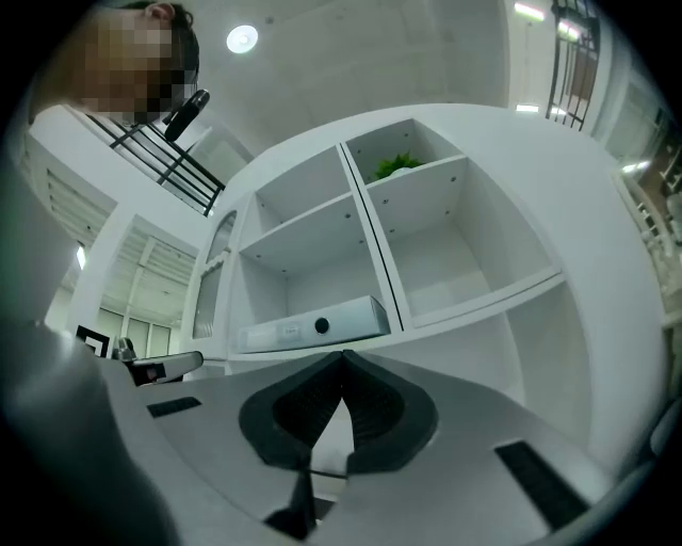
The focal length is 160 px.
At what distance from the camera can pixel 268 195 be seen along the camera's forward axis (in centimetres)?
62.1

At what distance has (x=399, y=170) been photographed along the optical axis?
1.321ft

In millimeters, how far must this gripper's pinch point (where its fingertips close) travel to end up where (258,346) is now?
267

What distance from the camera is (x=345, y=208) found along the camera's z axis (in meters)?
0.381

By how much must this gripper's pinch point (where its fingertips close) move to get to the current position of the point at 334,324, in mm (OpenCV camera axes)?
(-7, 28, 137)

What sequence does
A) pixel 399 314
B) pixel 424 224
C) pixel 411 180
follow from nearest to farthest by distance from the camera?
pixel 399 314, pixel 411 180, pixel 424 224

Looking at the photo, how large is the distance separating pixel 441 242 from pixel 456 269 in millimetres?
98

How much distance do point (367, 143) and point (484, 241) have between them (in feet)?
1.618

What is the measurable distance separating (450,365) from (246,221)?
776mm

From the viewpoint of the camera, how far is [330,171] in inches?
22.49

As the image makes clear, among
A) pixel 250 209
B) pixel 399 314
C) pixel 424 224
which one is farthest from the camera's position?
pixel 250 209

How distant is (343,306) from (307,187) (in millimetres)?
574

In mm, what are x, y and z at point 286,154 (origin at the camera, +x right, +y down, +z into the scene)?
(-571, -1201, 1360)

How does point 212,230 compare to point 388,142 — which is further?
point 212,230

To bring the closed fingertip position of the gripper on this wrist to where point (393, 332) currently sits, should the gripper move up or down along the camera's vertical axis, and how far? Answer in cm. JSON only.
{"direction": "down", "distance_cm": 3.0}

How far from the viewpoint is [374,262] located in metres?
0.265

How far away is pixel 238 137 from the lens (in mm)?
2187

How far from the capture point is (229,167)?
8.677 ft

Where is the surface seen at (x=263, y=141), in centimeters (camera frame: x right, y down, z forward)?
(-169.1, -282.1, 267.1)

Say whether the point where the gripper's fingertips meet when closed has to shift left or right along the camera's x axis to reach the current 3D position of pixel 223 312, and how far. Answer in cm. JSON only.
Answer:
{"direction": "left", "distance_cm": 30.5}

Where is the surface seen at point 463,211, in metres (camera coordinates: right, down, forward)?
(0.346, -0.176, 0.383)

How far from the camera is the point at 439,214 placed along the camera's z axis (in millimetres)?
433

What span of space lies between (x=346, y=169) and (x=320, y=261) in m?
0.319

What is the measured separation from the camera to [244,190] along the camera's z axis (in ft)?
4.630

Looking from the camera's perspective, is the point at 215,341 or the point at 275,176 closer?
the point at 215,341

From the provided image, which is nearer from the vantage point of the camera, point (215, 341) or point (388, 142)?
point (215, 341)

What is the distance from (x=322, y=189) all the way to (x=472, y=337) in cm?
74.0
